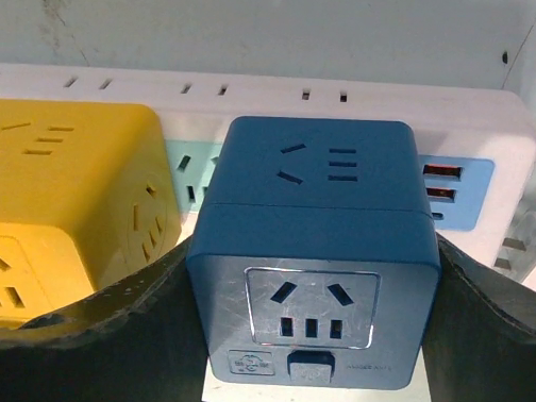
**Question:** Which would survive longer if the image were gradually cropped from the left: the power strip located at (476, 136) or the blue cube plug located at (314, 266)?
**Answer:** the power strip

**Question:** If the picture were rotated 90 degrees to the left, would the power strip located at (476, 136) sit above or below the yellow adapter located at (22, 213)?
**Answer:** above

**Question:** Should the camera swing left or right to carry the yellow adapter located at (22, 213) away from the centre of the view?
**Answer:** right

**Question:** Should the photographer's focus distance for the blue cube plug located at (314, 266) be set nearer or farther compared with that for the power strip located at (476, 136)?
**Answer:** nearer

